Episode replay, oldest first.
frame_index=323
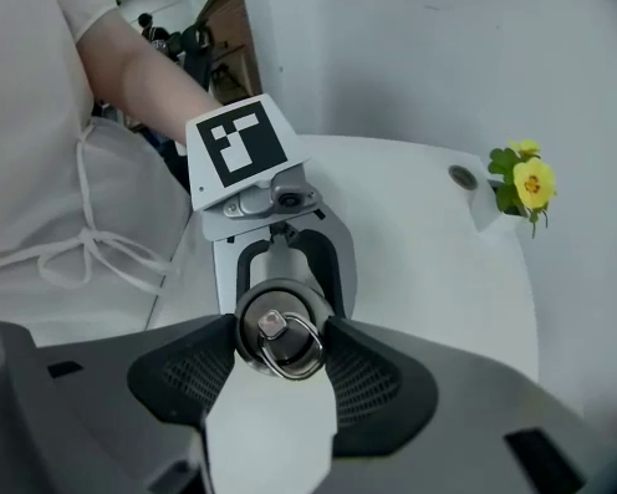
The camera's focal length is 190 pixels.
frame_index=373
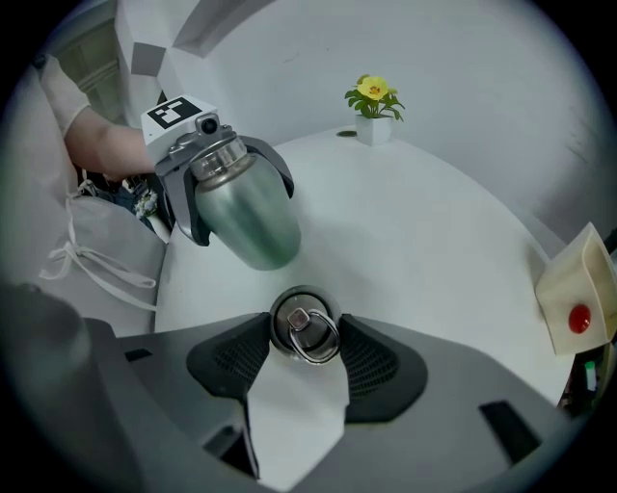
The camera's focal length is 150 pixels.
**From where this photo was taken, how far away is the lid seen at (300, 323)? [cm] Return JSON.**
{"answer_cm": 8.4}

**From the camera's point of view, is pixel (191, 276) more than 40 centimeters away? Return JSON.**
{"answer": false}

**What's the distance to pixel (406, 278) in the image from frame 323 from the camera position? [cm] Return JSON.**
{"answer_cm": 24.7}

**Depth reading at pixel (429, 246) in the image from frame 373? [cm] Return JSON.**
{"answer_cm": 14.0}

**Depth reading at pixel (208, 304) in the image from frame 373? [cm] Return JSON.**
{"answer_cm": 15.7}

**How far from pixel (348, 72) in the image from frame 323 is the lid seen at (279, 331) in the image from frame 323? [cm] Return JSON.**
{"answer_cm": 97.4}

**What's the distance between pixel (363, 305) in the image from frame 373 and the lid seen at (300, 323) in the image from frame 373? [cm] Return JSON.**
{"answer_cm": 7.0}

